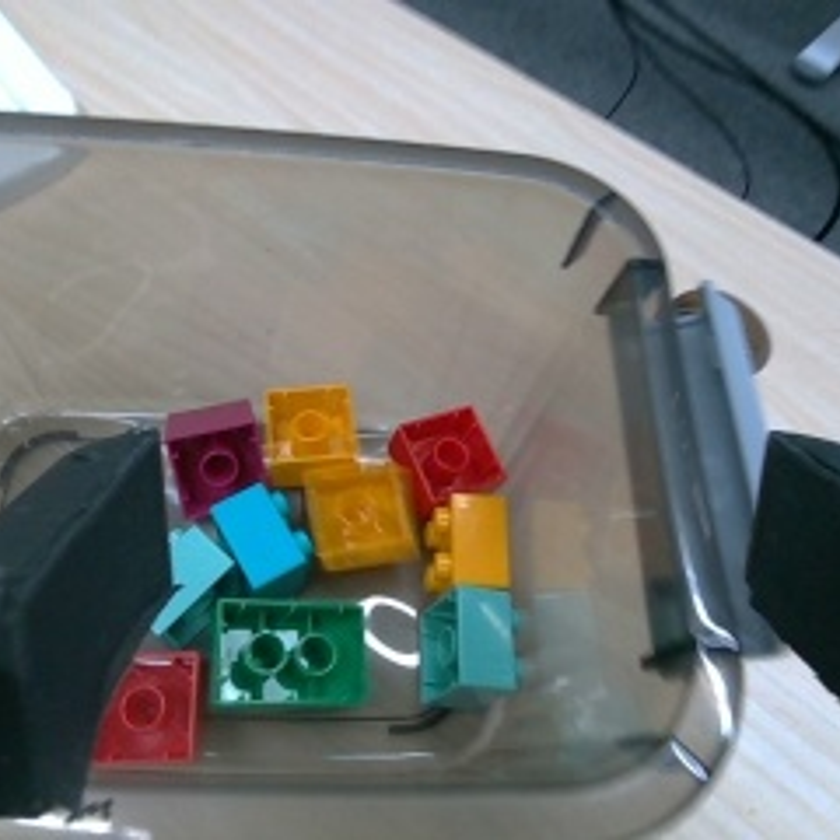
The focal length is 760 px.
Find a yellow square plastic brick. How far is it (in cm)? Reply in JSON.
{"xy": [362, 530], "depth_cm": 26.5}
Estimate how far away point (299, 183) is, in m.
0.21
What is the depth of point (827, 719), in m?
0.27
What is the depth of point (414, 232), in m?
0.22
